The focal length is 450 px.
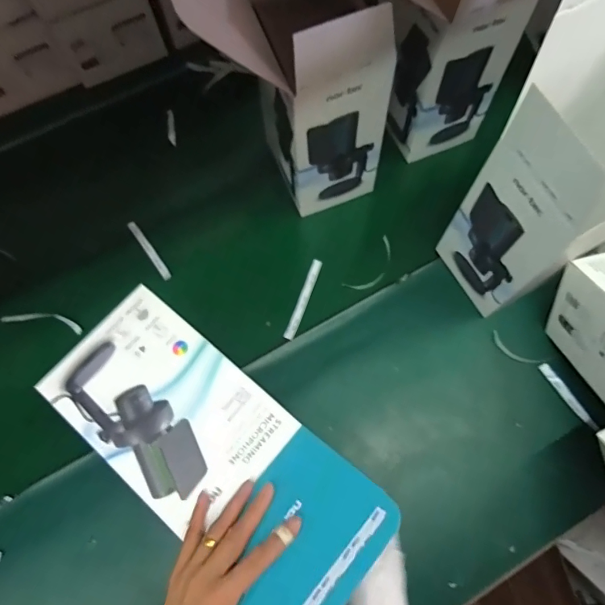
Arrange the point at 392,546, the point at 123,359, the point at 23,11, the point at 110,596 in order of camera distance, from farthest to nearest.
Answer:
the point at 23,11, the point at 110,596, the point at 123,359, the point at 392,546

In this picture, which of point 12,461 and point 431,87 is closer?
point 431,87

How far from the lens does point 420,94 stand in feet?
1.948

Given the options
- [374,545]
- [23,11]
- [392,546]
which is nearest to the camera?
[374,545]

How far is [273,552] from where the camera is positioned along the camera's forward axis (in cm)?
36.1

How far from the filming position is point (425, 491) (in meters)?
0.545

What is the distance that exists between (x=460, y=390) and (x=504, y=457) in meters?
0.091

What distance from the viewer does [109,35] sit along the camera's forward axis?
0.745 metres

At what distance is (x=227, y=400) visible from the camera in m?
0.458

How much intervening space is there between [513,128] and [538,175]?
0.048 meters

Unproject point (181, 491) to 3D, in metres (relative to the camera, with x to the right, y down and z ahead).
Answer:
(-0.114, 0.178, 0.427)

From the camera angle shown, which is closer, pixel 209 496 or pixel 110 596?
pixel 209 496

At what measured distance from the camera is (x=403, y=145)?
0.694m

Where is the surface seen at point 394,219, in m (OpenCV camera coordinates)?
(0.160, -0.145, 0.793)

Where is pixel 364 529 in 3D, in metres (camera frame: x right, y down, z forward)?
(0.048, 0.175, 0.350)

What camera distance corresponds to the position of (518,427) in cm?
55.5

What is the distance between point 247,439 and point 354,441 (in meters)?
0.176

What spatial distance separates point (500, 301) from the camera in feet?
1.790

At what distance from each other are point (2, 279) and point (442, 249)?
670 millimetres

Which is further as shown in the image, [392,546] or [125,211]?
[125,211]

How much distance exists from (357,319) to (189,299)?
24.5 cm

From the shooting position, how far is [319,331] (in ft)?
2.000

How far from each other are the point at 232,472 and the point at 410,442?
0.792 feet
